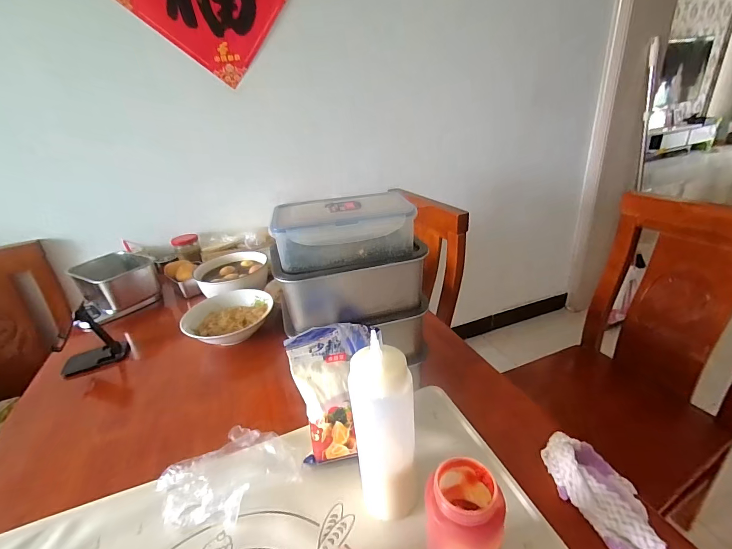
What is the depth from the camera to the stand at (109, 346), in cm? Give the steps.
Opposite edges: (81, 304), (81, 374)
Actual size parallel to the image plane: about 15.1 cm
Size in pixels = 374 - 304 = 70 px
Focal length: about 350 px
Depth = focal length * actual size / size in pixels = 350 * 15.1 / 70 = 75.5 cm
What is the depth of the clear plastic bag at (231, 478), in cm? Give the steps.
Opposite edges: (163, 518), (287, 443)
Actual size parallel to the image plane: about 19.2 cm
Size in pixels = sqrt((287 - 163)^2 + (518 - 443)^2) = 145 px
Depth = focal length * actual size / size in pixels = 350 * 19.2 / 145 = 46.3 cm
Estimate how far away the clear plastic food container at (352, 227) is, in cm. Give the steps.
Opposite edges: (270, 235), (416, 215)
Actual size parallel to the image plane: about 20.9 cm
Size in pixels = sqrt((416 - 270)^2 + (235 - 215)^2) = 147 px
Depth = focal length * actual size / size in pixels = 350 * 20.9 / 147 = 49.8 cm
